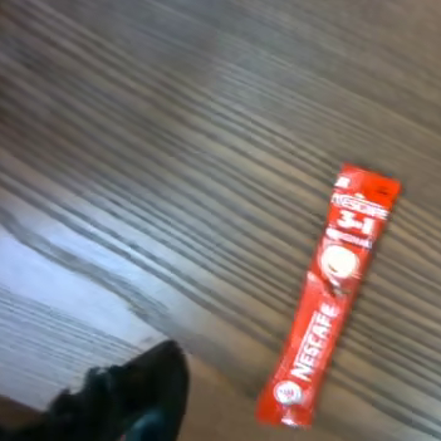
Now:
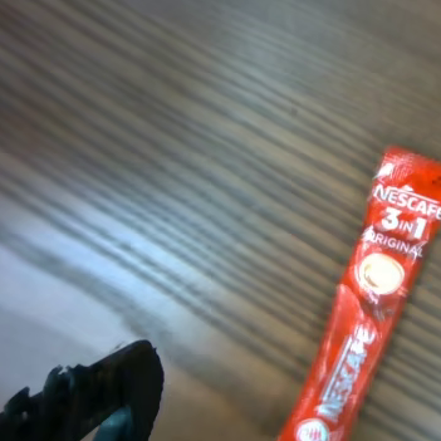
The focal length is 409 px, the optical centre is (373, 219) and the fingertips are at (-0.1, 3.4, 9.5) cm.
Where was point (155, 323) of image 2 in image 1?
[157, 308]
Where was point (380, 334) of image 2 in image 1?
[340, 310]
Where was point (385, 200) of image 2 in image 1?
[340, 205]
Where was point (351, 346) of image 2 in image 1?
[318, 321]
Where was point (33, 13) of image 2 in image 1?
[58, 59]
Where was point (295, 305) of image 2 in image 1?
[273, 289]
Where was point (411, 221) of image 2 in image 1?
[361, 221]
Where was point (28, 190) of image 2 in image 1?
[52, 201]
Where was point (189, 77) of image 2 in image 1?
[187, 111]
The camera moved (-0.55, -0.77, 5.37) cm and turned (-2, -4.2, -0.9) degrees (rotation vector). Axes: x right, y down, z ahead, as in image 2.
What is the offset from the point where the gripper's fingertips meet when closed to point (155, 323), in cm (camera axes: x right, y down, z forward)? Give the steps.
In image 1: (157, 308)
Lens distortion: small
Without the rotation = (157, 308) rotated by (2, 4.2, 0.9) degrees = (194, 287)
Disparity in x = 194 − 155 = 39 px
Pixels from centre = 194 − 373 = -179 px
Depth = (focal length × move right − pixels from centre × move ahead) / disparity = (409 × (-0.55) − (-179) × 5.37) / 39 = (-224.95 − (-961.23)) / 39 = 736.28 / 39 = 18.9 cm
Right of the camera ≈ -10.2 cm
Down from the camera ≈ 4.9 cm
Offset = (right, down, depth) − fingertips = (-10.2, 4.9, 18.9) − (-0.1, 3.4, 9.5) = (-10.1, 1.5, 9.4) cm
Would closing now pinch that exact spot? no
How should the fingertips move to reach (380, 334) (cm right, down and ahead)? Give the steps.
In image 1: (340, 310)
Lens distortion: small
Without the rotation = (340, 310) rotated by (2, 4.2, 0.9) degrees = (369, 295)
Disparity in y = 295 − 334 = -39 px
Pixels from centre = 295 − 219 = 76 px
Depth = (focal length × move down − pixels from centre × move ahead) / disparity = (409 × (-0.77) − 76 × 5.37) / (-39) = (-314.93 − 408.12) / (-39) = -723.05 / (-39) = 18.5 cm
Right of the camera = (x − centre x) × depth / focal length = (380 − 373) × 18.5 / 409 = 0.3 cm
Down from the camera = (y − centre y) × depth / focal length = (334 − 219) × 18.5 / 409 = 5.2 cm
Offset = (right, down, depth) − fingertips = (0.3, 5.2, 18.5) − (-0.1, 3.4, 9.5) = (0.4, 1.8, 9.0) cm
Would closing now pinch that exact spot? no
